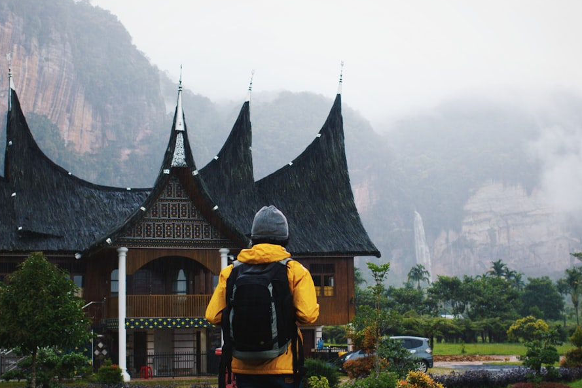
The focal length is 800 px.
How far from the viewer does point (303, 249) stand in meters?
27.9

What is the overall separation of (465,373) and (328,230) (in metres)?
10.2

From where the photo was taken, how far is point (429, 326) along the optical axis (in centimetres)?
4294

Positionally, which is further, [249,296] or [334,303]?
[334,303]

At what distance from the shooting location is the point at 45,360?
1695cm

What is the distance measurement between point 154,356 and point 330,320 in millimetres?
6468

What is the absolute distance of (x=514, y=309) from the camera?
59151 millimetres

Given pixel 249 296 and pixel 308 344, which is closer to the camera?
pixel 249 296

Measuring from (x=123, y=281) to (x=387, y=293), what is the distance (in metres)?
47.3

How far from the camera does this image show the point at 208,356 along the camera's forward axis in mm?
26166

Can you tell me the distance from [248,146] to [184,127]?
5.73 metres

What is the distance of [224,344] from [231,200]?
24244 millimetres

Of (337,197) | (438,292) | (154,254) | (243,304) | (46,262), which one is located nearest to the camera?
(243,304)

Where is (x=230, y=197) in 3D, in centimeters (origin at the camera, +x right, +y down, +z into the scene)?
(-223, 14, 2943)

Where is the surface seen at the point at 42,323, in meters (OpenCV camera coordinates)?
(-4.90, 2.55, 15.84)

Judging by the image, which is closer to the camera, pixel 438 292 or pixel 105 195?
pixel 105 195

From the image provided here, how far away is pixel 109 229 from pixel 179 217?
9.21 feet

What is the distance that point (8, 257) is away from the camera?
25094 millimetres

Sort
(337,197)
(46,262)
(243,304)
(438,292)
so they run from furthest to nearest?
(438,292), (337,197), (46,262), (243,304)

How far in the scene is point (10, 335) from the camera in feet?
52.1

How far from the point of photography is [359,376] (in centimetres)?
1907

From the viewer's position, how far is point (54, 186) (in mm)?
27612

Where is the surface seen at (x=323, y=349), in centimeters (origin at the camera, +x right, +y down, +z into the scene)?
(115, 549, 2841)
